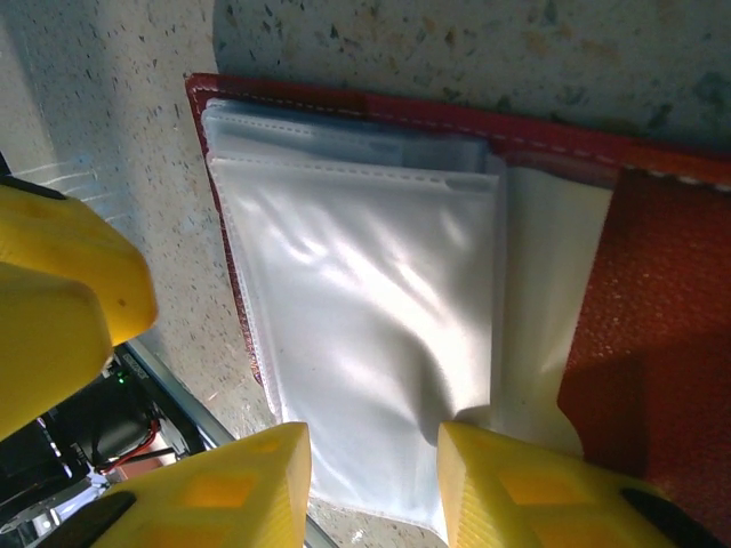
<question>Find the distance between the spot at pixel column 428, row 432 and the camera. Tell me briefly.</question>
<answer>The spot at pixel column 428, row 432 sits about 9.7 centimeters away.</answer>
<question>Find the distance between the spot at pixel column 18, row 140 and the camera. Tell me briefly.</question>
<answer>The spot at pixel column 18, row 140 sits about 35.3 centimeters away.</answer>
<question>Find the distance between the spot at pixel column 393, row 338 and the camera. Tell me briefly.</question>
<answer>The spot at pixel column 393, row 338 sits about 9.0 centimeters away.</answer>
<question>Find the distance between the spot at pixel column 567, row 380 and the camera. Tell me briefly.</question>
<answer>The spot at pixel column 567, row 380 sits about 7.1 centimeters away.</answer>
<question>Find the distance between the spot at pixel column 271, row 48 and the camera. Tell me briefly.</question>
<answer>The spot at pixel column 271, row 48 sits about 9.1 centimeters away.</answer>
